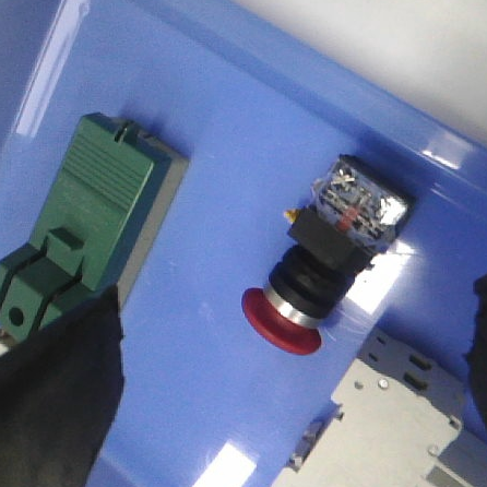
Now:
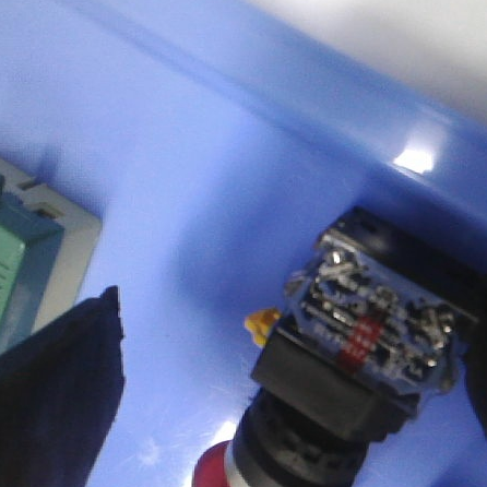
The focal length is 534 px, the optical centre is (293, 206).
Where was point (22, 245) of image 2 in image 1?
[152, 163]
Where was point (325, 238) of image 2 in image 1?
[337, 160]
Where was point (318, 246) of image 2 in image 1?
[331, 166]
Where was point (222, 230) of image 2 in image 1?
[267, 168]
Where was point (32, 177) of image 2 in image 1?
[147, 132]
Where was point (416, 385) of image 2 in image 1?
[374, 241]
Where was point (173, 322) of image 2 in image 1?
[230, 227]
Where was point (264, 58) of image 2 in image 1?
[308, 64]
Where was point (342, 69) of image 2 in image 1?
[347, 72]
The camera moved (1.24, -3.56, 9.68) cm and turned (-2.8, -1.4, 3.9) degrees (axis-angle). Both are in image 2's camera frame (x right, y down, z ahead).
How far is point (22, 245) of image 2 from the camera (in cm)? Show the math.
In image 1: (152, 163)
Lens distortion: small
With the camera's turn undone = (152, 163) rotated by (2.8, 1.4, -3.9) degrees = (162, 146)
Shift in x = 162 − 22 = 140 px
Pixels from centre = 162 − 293 = -131 px
Depth = (focal length × move right − pixels from centre × move ahead) / shift = (534 × 1.24 − (-131) × 9.68) / 140 = (662.16 − (-1268.08)) / 140 = 1930.24 / 140 = 13.8 cm
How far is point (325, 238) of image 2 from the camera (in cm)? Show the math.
In image 1: (337, 160)
Lens distortion: small
With the camera's turn undone = (337, 160) rotated by (2.8, 1.4, -3.9) degrees = (346, 130)
Shift in y = 130 − 238 = -108 px
Pixels from centre = 130 − 206 = -76 px
Depth = (focal length × move down − pixels from centre × move ahead) / shift = (534 × (-3.56) − (-76) × 9.68) / (-108) = (-1901.04 − (-735.68)) / (-108) = -1165.36 / (-108) = 10.8 cm
